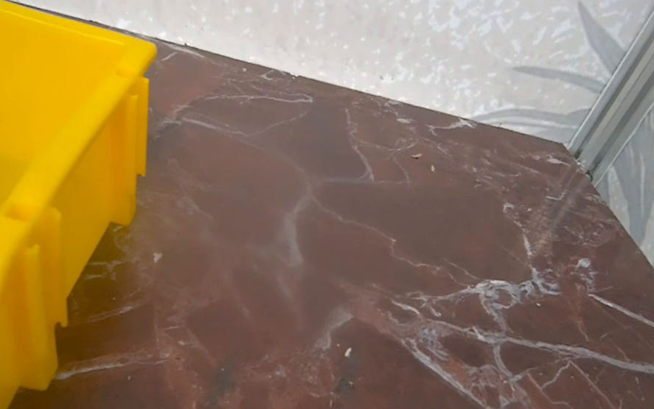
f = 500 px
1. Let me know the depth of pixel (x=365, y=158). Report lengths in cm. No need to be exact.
Looks like 37 centimeters.
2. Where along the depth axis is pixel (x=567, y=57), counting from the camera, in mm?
Depth: 493 millimeters.
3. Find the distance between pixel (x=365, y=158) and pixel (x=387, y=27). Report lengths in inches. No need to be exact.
About 6 inches apart.
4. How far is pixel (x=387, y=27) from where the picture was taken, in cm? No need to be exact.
Approximately 47 centimeters.
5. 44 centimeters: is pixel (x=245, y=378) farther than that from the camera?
no
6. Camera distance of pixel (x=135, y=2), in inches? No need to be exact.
Depth: 18 inches.
